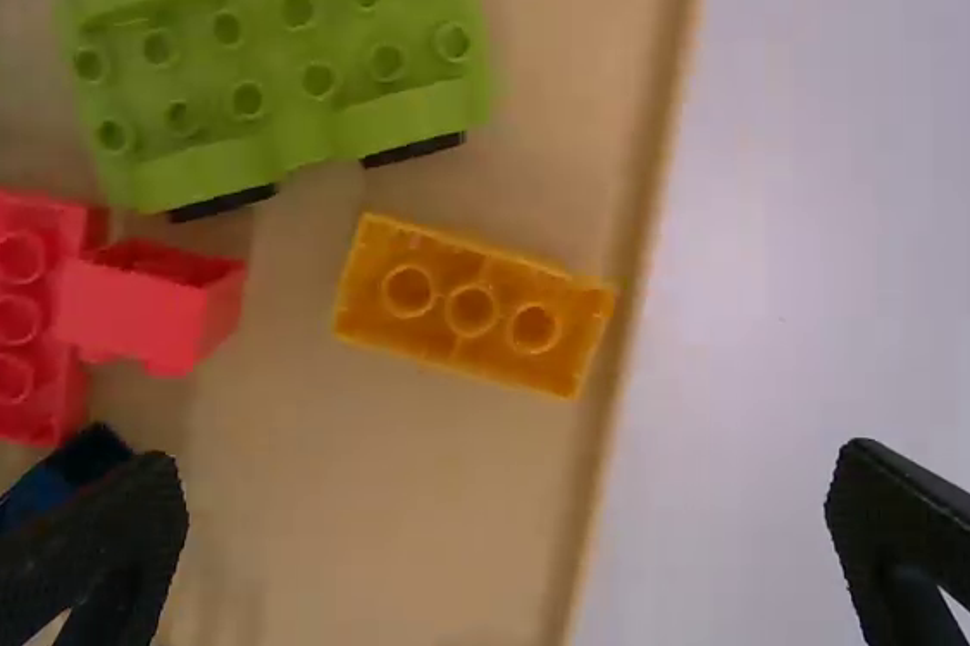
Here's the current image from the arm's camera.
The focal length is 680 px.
how far forward along the gripper's axis is the yellow-orange brick at [471, 312] relative to the finger tips
76 mm

Verify: TCP axis passes within 11 mm of the yellow-orange brick at [471, 312].
nope

